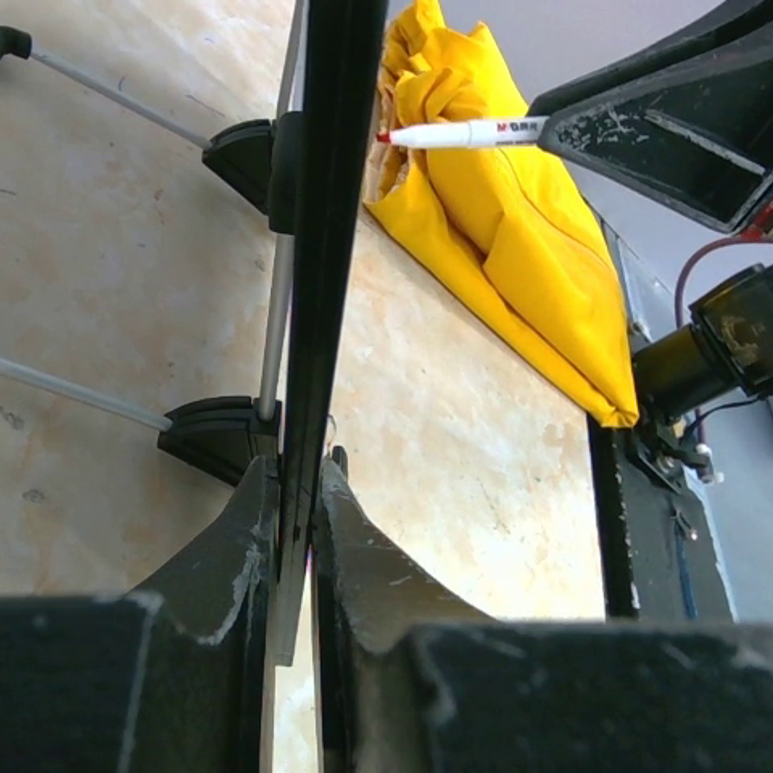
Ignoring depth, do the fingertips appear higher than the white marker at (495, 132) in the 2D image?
No.

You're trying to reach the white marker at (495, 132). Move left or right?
Looks like right.

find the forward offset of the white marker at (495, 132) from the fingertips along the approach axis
Looks like 15.2cm.

